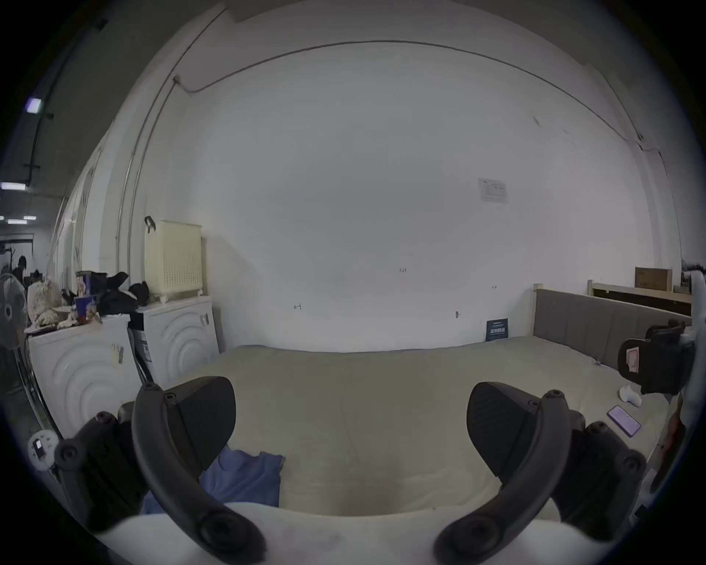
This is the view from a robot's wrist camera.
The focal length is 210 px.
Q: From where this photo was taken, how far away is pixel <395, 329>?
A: About 119.3 centimetres.
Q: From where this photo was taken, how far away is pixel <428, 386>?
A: About 73.0 centimetres.
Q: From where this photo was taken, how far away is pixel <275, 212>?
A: About 122.4 centimetres.
